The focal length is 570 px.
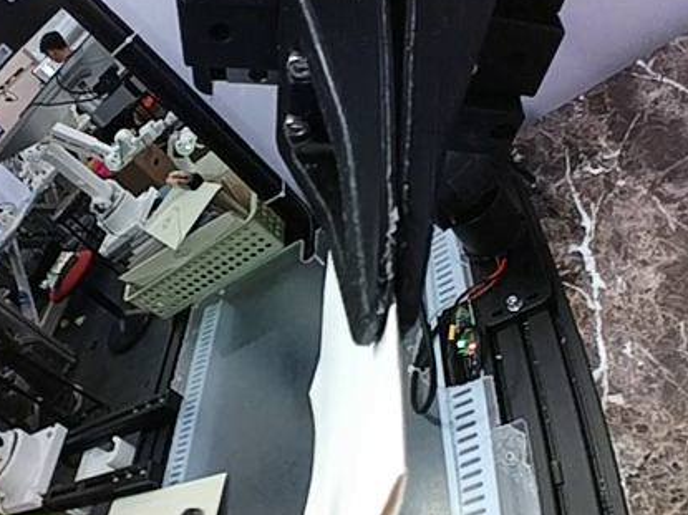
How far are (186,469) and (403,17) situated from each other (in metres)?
0.618

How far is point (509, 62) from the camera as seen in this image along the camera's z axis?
0.148m

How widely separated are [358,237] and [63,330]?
3.801 meters

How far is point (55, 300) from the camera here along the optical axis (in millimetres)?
2656

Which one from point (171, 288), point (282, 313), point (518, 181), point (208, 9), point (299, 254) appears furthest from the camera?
point (171, 288)

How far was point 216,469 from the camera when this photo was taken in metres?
0.585

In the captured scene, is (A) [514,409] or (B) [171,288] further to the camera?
(B) [171,288]

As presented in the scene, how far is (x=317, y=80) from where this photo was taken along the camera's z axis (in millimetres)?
105

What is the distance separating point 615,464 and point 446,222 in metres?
0.240

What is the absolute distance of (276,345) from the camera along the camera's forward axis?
0.671m

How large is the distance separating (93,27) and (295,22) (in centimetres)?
59.2

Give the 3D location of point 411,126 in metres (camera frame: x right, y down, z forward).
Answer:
(0.013, -0.024, 0.103)

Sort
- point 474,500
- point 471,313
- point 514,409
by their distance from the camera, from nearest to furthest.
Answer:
point 474,500
point 514,409
point 471,313

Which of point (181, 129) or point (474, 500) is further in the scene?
point (181, 129)

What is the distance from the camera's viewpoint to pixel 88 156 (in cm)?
113.4

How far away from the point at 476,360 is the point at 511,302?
58 mm

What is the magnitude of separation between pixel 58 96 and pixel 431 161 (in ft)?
2.878

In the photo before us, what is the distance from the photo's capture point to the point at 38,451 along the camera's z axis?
77.2 cm

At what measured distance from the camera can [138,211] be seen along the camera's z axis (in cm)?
120.5

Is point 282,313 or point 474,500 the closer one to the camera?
point 474,500

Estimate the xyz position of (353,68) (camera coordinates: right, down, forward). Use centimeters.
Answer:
(0.2, -3.5, 10.3)

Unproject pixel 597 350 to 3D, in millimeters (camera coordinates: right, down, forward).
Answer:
(198, 72, 410)

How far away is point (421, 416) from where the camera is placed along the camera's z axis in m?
0.475
